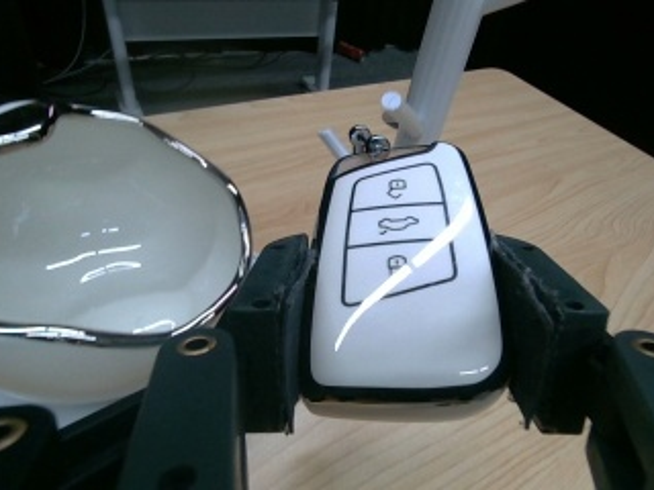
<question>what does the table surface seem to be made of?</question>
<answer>light wood or wood laminate</answer>
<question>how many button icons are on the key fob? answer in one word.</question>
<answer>three</answer>
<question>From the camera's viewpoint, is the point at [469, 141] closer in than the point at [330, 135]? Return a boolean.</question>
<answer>false</answer>
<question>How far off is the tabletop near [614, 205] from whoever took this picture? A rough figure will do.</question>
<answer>Relative to the camera, the tabletop near [614, 205] sits at a depth of 41 centimetres.</answer>
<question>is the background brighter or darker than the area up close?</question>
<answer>the background is quite a bit darker than the area up close.</answer>
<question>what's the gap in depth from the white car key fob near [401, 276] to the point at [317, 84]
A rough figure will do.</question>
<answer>The camera's distance to the point at [317, 84] is greater than its distance to the white car key fob near [401, 276] by 166 centimetres.</answer>
